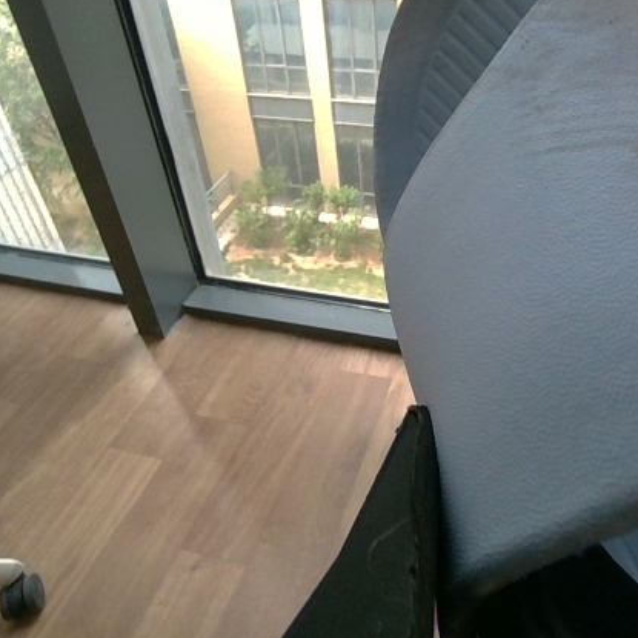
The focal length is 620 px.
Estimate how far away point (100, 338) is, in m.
1.209
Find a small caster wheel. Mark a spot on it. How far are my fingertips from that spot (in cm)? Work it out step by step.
Where the fingertips would meet: pixel (444, 424), depth ≈ 10.2 cm
Small caster wheel: pixel (19, 598), depth ≈ 76.4 cm
Ahead = object depth − fingertip depth = 76.4 − 10.2 = 66.2 cm
Right of the fingertips ≈ -47.5 cm
Down from the fingertips ≈ 36.0 cm
Total distance = √(ahead² + right² + down²) = √(66.2² + (-47.5)² + 36.0²) = 89.1 cm
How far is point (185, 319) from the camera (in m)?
1.244
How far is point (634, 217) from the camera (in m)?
0.072
